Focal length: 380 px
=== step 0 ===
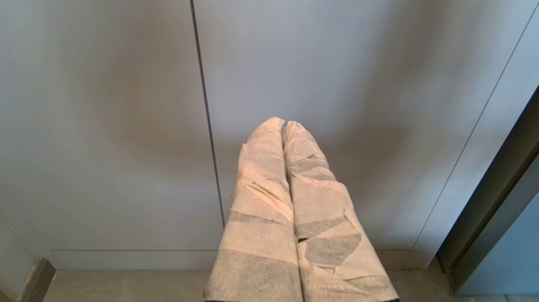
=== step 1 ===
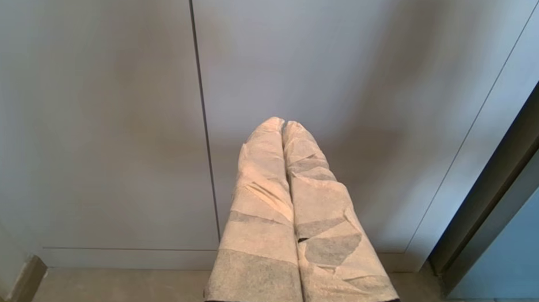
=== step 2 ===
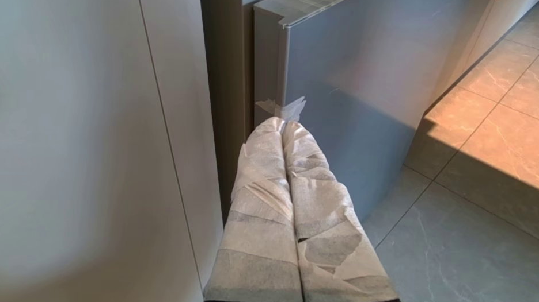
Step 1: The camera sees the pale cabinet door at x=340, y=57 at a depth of 554 millimeters.
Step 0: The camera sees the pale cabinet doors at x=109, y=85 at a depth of 561 millimeters.
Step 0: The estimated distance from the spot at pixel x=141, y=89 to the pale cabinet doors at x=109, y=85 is 47 millimeters.
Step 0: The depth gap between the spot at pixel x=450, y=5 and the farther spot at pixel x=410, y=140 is 171 millimeters.
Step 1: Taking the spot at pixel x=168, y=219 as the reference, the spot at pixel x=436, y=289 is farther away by 174 millimeters.
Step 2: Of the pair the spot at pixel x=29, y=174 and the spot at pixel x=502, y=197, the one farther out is the spot at pixel x=502, y=197.
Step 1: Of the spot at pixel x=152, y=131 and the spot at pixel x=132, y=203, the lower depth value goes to the spot at pixel x=152, y=131.
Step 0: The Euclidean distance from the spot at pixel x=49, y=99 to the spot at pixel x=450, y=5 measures 598 millimeters.
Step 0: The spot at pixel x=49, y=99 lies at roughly 570 millimeters from the camera.
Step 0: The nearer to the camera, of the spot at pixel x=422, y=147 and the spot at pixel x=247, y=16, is the spot at pixel x=247, y=16.
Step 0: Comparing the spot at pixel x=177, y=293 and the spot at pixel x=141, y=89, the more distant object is the spot at pixel x=177, y=293.
